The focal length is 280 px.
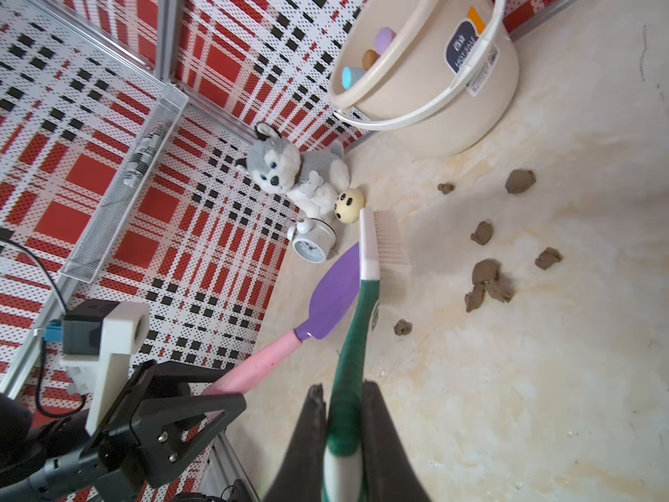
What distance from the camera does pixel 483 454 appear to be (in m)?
0.246

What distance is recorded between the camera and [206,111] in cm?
77.0

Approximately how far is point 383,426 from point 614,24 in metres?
0.442

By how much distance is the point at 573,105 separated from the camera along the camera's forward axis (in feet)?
0.953

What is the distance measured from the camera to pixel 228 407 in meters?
0.251

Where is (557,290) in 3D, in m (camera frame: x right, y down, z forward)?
(0.197, 0.032, 0.243)

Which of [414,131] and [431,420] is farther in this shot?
[414,131]

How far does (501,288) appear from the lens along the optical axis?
274 millimetres

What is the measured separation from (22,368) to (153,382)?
53.8 centimetres

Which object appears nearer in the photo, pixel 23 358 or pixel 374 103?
pixel 374 103

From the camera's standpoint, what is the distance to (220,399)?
0.250m

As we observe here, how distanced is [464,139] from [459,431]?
0.321m

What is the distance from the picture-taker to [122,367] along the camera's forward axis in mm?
230

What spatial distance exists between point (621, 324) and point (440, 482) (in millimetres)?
201

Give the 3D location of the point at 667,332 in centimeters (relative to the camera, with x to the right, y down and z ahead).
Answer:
(22.4, 5.1, 18.3)

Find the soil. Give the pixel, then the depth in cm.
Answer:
(486, 278), 29.2 cm

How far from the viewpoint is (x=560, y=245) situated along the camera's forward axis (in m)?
0.254

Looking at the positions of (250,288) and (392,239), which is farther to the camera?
(250,288)
